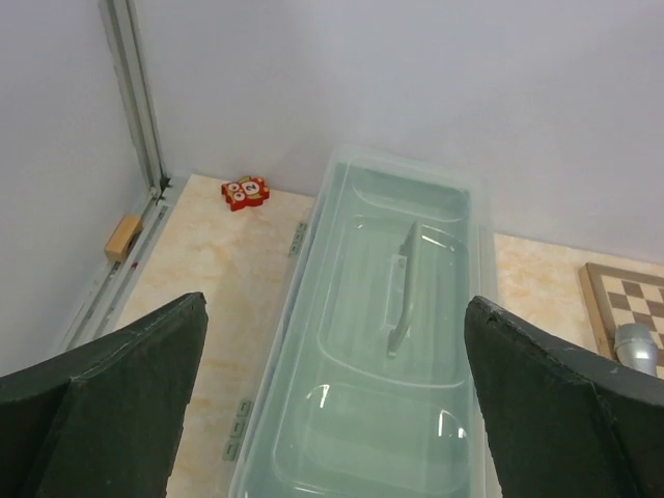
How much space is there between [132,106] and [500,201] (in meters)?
0.584

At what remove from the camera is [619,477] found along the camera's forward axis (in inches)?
2.69

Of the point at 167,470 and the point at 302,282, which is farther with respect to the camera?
the point at 302,282

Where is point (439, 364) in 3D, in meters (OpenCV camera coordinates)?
(0.090, 0.097, 0.375)

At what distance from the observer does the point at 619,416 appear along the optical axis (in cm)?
6.9

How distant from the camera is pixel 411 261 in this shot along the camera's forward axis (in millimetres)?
426

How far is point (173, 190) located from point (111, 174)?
0.379 ft

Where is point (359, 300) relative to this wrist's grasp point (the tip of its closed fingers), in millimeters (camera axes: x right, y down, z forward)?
(25, 27, 257)

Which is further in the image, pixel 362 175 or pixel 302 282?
pixel 362 175

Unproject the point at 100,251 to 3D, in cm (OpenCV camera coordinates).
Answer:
(-34.3, 0.4, 65.8)

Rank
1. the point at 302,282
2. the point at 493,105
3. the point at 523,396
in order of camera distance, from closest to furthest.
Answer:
the point at 523,396 → the point at 302,282 → the point at 493,105

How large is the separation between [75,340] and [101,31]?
15.66 inches

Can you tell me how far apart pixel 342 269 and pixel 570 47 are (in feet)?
1.282

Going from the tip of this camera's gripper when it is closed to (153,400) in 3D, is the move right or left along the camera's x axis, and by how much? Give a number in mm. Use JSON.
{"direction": "left", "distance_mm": 43}

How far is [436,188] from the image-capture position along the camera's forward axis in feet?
1.654

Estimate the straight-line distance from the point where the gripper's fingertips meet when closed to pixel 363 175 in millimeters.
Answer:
369

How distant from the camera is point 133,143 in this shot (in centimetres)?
69.4

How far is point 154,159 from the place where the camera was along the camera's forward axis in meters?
0.732

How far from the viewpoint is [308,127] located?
66.8 centimetres

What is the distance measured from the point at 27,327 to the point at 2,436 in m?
0.567

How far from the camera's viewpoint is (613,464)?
70mm

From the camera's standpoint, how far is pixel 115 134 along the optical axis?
2.094 ft

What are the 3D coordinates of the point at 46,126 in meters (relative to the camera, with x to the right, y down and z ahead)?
(-0.315, -0.135, 0.488)

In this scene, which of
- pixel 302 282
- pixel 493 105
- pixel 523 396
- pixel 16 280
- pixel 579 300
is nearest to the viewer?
pixel 523 396

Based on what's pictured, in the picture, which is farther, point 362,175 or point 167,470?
point 362,175

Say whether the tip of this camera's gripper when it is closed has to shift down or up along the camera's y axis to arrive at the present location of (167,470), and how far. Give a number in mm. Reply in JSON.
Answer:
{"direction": "down", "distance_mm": 39}

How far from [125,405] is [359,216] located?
383 mm
